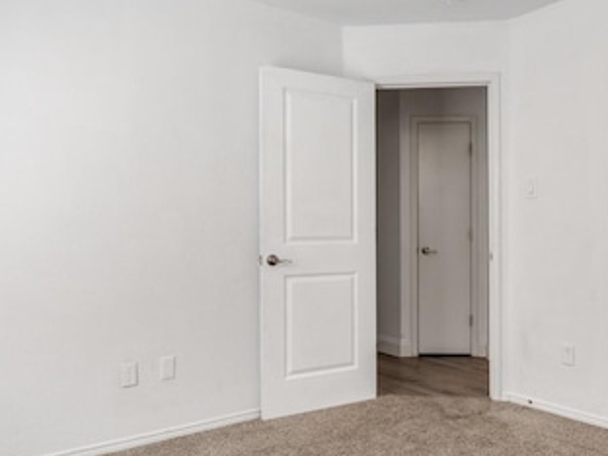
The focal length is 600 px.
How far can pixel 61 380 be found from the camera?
2974mm

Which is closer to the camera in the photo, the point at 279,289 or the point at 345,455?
the point at 345,455

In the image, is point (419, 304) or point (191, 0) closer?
point (191, 0)

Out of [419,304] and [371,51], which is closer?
[371,51]

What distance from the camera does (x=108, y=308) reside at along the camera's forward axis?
309cm

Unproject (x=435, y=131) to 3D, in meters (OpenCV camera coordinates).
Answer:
(1.17, -0.85, 5.20)

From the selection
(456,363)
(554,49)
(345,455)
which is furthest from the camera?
(456,363)

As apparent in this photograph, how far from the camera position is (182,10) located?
3331 mm

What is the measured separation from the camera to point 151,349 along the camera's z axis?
322 centimetres

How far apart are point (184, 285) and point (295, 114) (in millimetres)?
1180

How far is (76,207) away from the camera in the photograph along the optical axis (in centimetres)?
302

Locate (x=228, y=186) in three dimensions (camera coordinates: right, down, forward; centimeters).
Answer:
(-41, -24, 347)

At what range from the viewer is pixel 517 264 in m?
3.64

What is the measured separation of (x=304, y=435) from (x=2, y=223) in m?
1.77

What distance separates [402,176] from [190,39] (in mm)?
2445

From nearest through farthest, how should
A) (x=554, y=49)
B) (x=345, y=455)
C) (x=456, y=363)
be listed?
(x=345, y=455) → (x=554, y=49) → (x=456, y=363)

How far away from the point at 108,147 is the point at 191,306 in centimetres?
93

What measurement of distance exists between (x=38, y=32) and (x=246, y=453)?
7.23ft

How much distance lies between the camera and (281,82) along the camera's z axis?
3546 mm

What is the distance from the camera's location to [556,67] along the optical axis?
11.2 ft

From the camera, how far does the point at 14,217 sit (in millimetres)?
2870

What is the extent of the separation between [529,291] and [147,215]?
7.41ft

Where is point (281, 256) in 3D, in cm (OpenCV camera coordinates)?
(-12, 17, 357)
